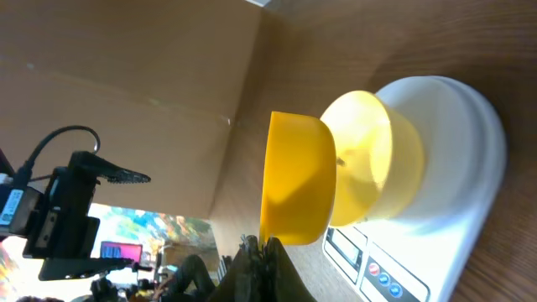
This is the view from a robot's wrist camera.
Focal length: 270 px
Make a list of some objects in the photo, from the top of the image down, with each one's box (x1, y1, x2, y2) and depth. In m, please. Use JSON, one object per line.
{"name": "white kitchen scale", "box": [322, 76, 506, 302], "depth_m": 0.215}
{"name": "yellow cup", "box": [259, 112, 336, 245], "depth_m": 0.108}

